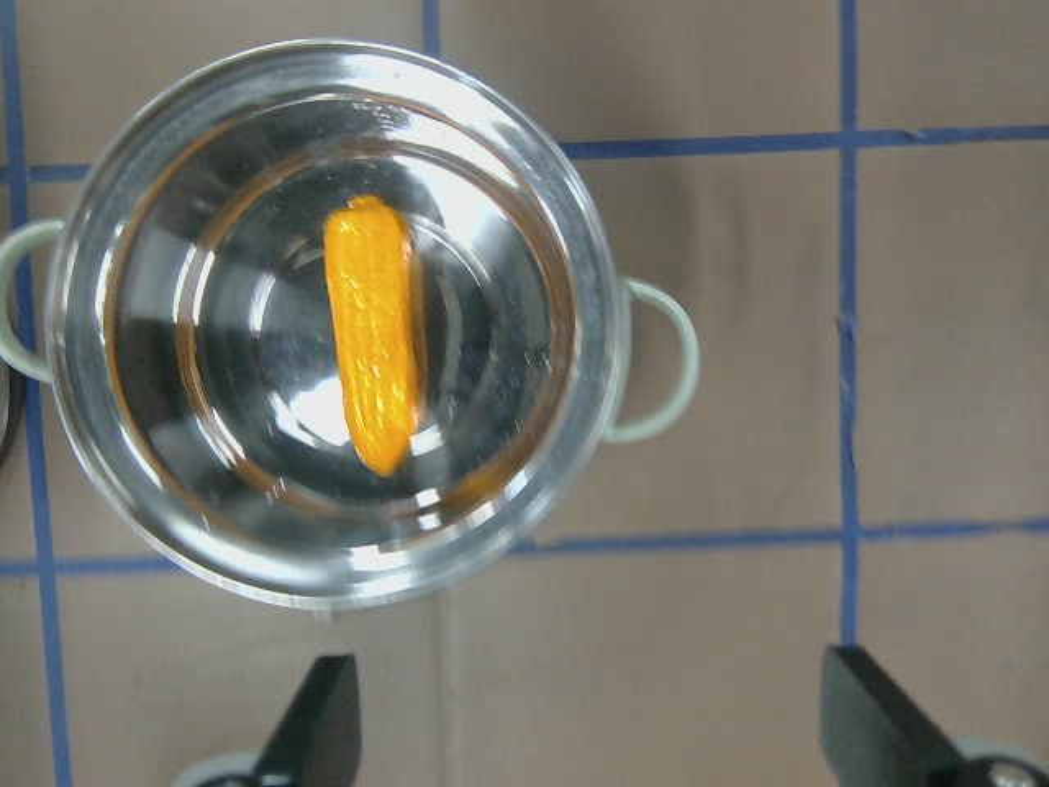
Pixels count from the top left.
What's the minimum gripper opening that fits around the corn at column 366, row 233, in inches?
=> about 1.4 inches
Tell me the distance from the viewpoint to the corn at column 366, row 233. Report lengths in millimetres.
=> about 360 millimetres
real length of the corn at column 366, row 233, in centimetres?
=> about 13.6 centimetres
